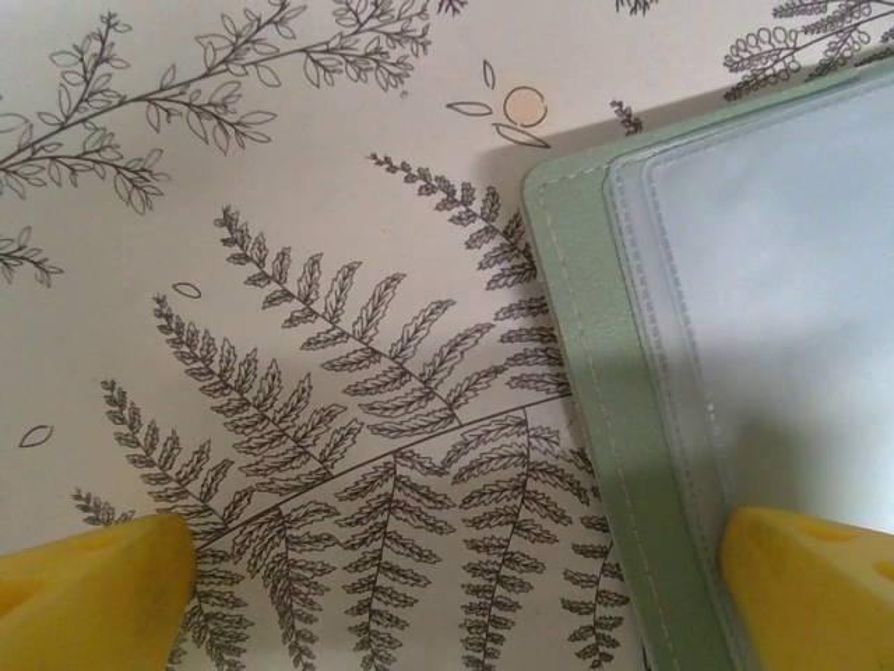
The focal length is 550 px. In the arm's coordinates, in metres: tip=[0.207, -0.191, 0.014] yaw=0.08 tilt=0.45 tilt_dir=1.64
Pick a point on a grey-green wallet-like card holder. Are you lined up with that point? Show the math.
Grey-green wallet-like card holder: pixel (715, 250)
Going straight down, the gripper lands at: (461, 528)
Error right in the image: about 0.044 m
Error up in the image: about 0.048 m
Image right, in the arm's axes = (cos(yaw), sin(yaw)) = (cos(0.08), sin(0.08)) = (0.997, 0.080)
Image up, in the arm's axes = (-sin(yaw), cos(yaw)) = (-0.080, 0.997)
Move = error right * image right + error up * image up = 0.044 * (0.997, 0.080) + 0.048 * (-0.080, 0.997) = (0.040, 0.051) m
Goal = tip + move = (0.207, -0.191) + (0.040, 0.051) = (0.247, -0.140) m
Distance to move = sqrt(0.040^2 + 0.051^2) = 0.065 m
Lined up (within 0.02 m)? 0.065 >= 0.02, so no
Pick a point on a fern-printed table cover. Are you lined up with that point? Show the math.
Fern-printed table cover: pixel (277, 336)
Going straight down, the gripper lands at: (461, 528)
Error right in the image: about -0.032 m
Error up in the image: about 0.035 m
Image right, in the arm's axes = (cos(yaw), sin(yaw)) = (cos(0.08), sin(0.08)) = (0.997, 0.080)
Image up, in the arm's axes = (-sin(yaw), cos(yaw)) = (-0.080, 0.997)
Move = error right * image right + error up * image up = -0.032 * (0.997, 0.080) + 0.035 * (-0.080, 0.997) = (-0.035, 0.032) m
Goal = tip + move = (0.207, -0.191) + (-0.035, 0.032) = (0.172, -0.159) m
Distance to move = sqrt((-0.035)^2 + 0.032^2) = 0.047 m
Lined up (within 0.02 m)? 0.047 >= 0.02, so no
